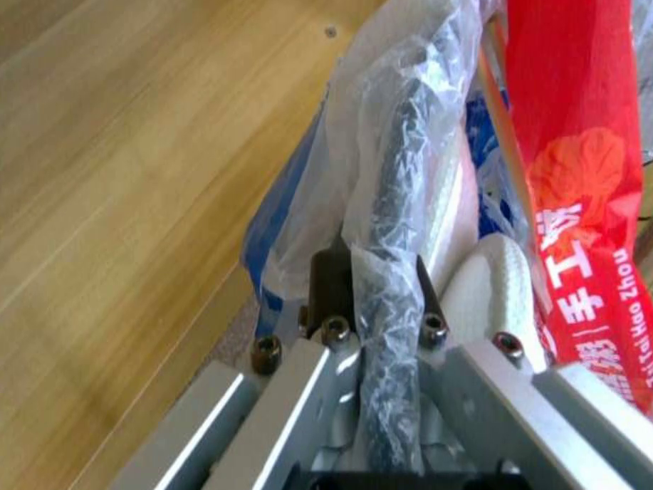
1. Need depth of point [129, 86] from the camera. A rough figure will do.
Around 0.36 metres
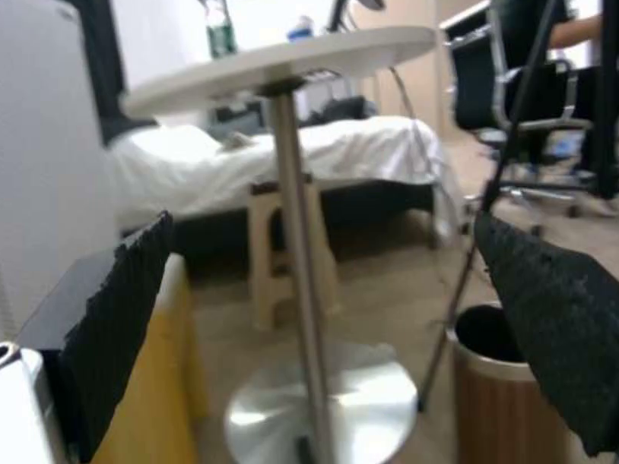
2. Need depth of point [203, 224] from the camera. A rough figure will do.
Around 2.12 metres
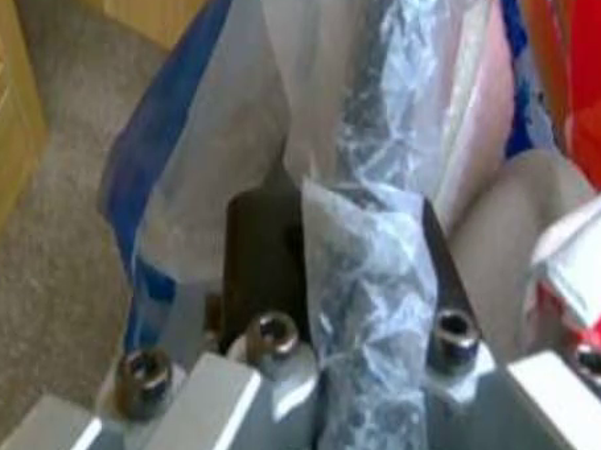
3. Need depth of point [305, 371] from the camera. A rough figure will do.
Around 0.10 metres
